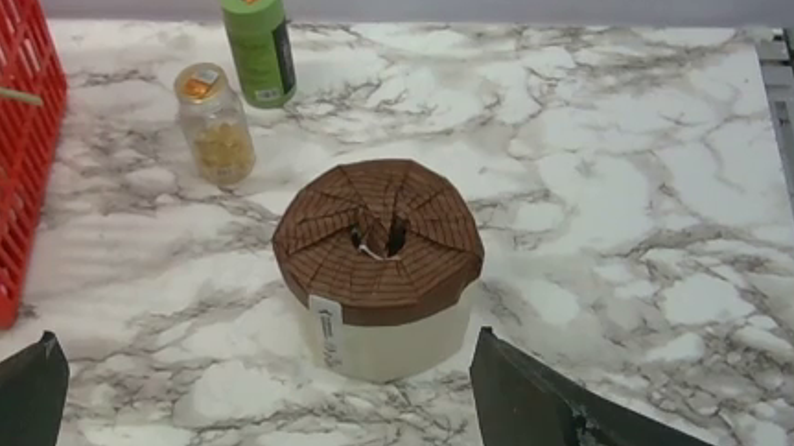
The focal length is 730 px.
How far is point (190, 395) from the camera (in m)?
0.51
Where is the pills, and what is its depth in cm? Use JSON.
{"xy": [223, 152], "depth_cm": 57.1}
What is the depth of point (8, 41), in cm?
53.1
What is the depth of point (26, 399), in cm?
12.8
